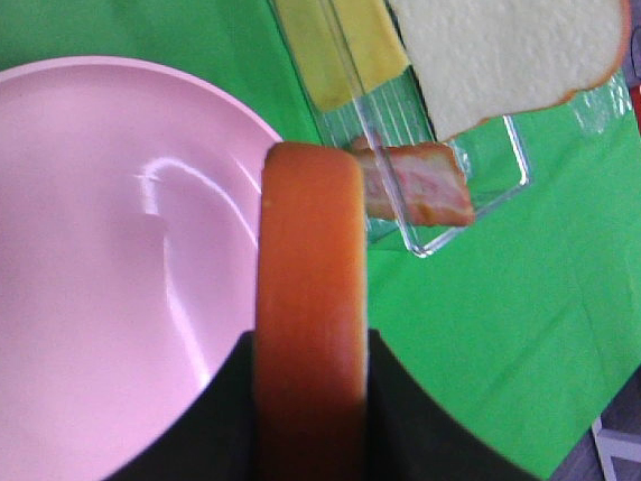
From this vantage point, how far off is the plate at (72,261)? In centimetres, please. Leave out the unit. 23.4
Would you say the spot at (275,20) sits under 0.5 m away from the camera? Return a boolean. true
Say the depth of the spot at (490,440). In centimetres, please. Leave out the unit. 41.2
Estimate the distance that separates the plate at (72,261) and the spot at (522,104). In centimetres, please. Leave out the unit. 27.5
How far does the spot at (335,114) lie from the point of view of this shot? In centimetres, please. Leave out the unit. 32.7
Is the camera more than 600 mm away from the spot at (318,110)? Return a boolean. false
